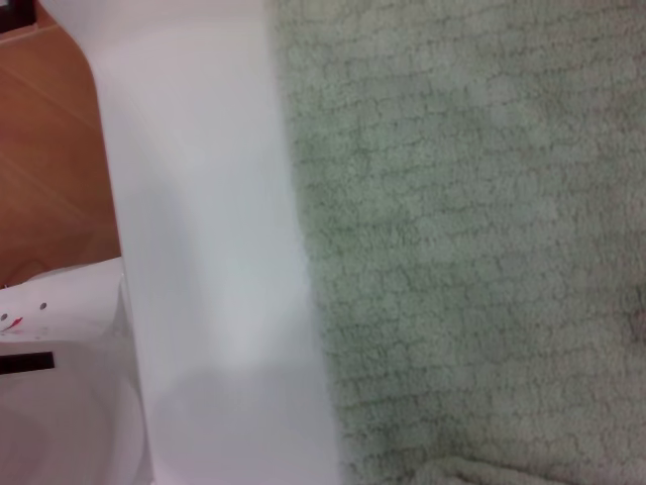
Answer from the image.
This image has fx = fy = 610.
**Question:** Q: distance between the straight towel seen at (474, 233) and the table seen at (201, 253)? Use centimeters.
**Answer:** 10.0

**Question:** i need the depth for the surface at (522, 179)
Use centimeters.
**Answer:** 21.0

**Question:** is the camera less than 40 centimetres away from the table seen at (201, 253)
(Y/N)
**Answer:** Y.

